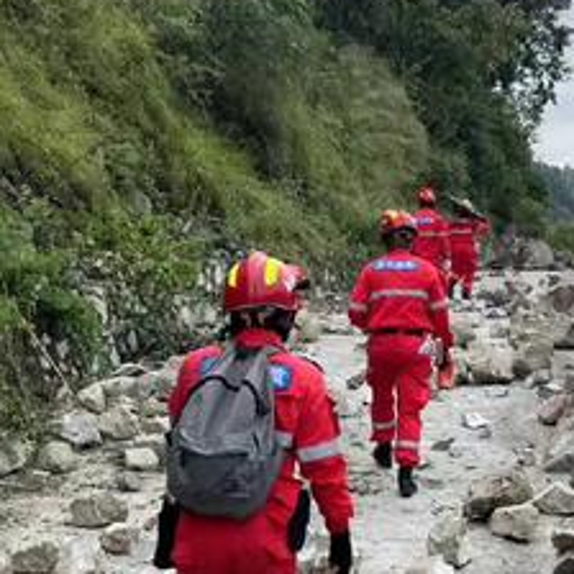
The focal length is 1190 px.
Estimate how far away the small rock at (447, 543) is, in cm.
622.3
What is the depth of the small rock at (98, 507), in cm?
664.3
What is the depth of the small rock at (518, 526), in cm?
661.7
